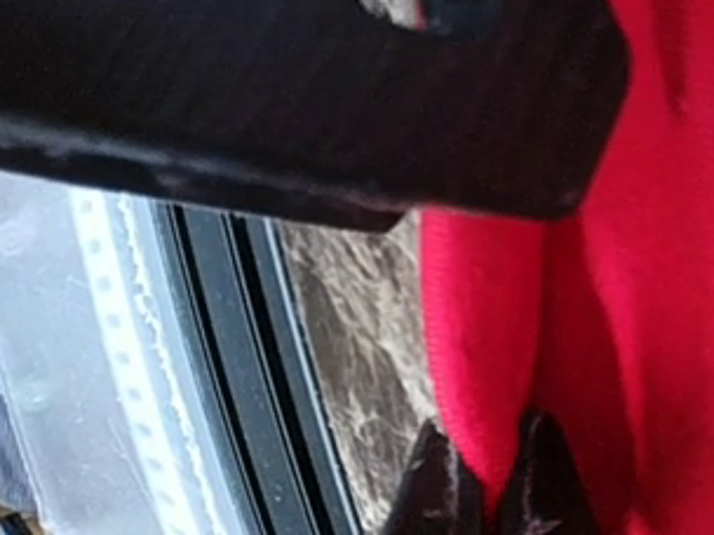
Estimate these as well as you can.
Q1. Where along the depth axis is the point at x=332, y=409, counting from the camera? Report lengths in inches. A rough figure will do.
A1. Around 5 inches.

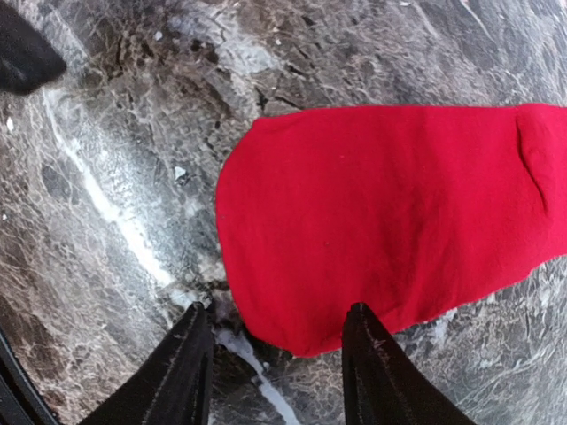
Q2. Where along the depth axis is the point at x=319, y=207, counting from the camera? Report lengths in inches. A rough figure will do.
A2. Around 4 inches.

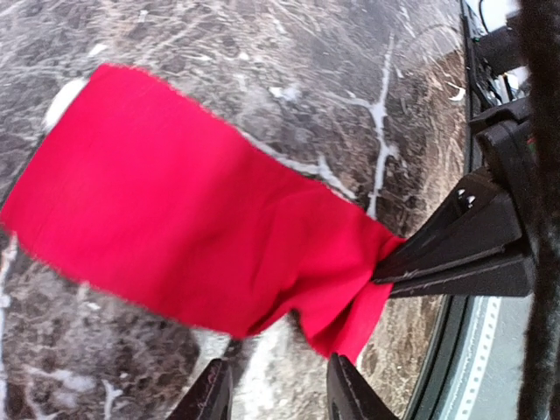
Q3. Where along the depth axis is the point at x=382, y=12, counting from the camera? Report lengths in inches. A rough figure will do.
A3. Around 8 inches.

